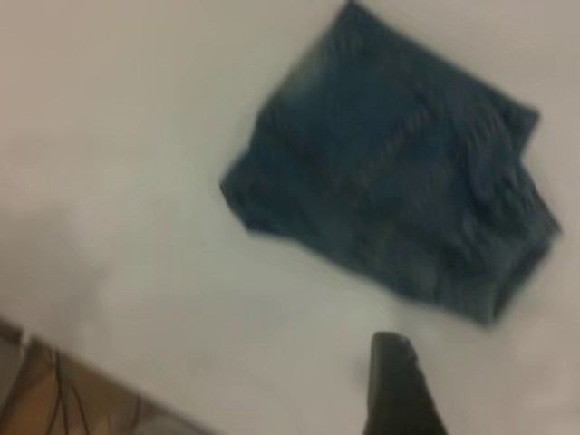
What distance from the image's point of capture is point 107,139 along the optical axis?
563 mm

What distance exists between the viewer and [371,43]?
0.521 metres

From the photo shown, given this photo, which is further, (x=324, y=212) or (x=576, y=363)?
(x=324, y=212)

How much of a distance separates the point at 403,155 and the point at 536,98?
132mm

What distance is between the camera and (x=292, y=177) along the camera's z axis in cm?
51.8

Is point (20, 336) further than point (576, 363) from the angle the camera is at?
Yes

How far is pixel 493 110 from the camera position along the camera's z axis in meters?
0.494

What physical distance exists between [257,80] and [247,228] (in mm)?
147

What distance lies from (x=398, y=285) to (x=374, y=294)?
0.076ft

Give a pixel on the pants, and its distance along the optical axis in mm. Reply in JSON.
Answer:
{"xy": [399, 172], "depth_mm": 493}

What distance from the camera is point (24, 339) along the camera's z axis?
21.90 inches

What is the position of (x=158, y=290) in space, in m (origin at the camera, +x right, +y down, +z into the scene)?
(-0.123, 0.066, 0.537)

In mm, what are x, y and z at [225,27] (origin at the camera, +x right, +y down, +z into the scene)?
(-60, -195, 555)

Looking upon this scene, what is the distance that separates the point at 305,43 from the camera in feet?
1.770

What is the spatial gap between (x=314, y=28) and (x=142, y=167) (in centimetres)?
21.7

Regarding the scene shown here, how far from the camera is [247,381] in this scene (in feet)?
1.685

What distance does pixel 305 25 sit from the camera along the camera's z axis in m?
0.542
